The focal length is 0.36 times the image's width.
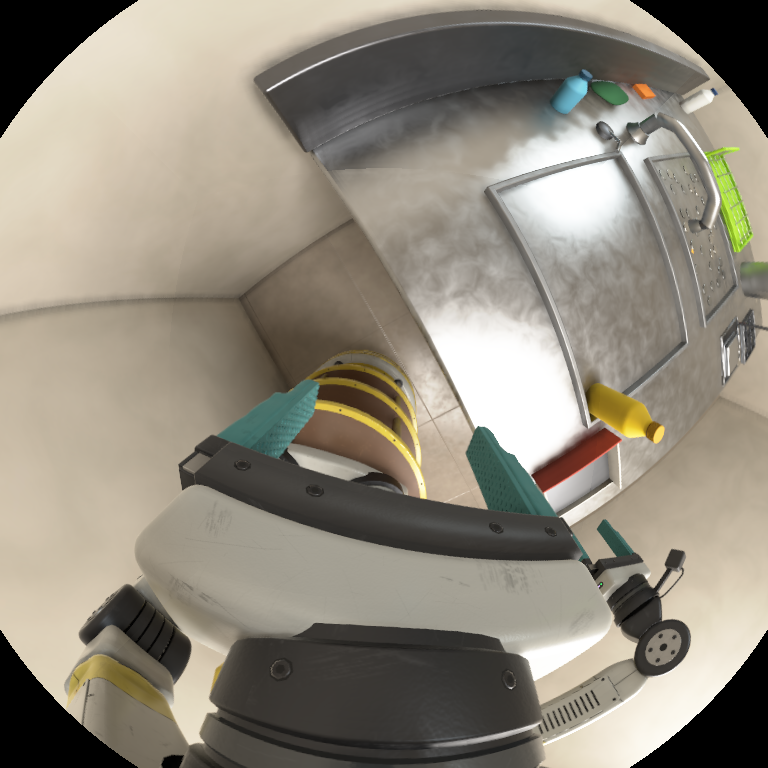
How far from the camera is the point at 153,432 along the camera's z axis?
2.018 feet

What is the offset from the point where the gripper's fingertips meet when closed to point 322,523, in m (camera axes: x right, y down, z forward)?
(-0.021, 0.006, -0.130)

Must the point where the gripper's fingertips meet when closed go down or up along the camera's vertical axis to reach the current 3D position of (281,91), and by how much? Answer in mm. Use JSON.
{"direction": "up", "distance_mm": 562}

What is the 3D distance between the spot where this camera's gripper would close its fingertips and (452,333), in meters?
0.479

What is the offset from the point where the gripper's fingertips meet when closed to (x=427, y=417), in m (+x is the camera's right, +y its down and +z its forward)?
(0.245, 0.170, 1.391)

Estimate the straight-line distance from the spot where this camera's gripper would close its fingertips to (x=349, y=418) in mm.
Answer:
462

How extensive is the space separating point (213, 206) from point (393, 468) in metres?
0.926

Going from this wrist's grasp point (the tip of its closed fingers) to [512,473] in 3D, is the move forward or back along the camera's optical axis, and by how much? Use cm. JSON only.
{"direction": "back", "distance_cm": 6.2}

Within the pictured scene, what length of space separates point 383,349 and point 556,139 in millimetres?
1260

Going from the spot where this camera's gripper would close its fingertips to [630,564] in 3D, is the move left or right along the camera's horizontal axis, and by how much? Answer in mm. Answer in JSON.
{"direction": "right", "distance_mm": 338}

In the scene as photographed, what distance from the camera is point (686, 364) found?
56.9 cm

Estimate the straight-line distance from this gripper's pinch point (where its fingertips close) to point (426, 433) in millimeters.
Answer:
1464

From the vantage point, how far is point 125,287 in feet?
1.951

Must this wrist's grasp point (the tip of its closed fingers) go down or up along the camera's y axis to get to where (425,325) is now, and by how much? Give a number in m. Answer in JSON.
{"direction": "up", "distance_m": 0.159}

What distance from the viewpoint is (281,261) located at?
1.353 meters

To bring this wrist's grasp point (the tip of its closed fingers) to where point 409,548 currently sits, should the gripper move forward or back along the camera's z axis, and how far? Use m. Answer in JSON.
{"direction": "back", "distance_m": 0.129}

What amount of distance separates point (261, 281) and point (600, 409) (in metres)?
1.679

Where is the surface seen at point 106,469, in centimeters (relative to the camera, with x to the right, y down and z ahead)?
(-69.9, 21.5, 41.3)

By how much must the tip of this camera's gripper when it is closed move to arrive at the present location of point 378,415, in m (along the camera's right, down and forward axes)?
(-0.025, 0.076, 0.685)

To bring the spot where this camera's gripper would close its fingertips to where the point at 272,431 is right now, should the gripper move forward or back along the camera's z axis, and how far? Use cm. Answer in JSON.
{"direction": "back", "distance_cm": 7.4}
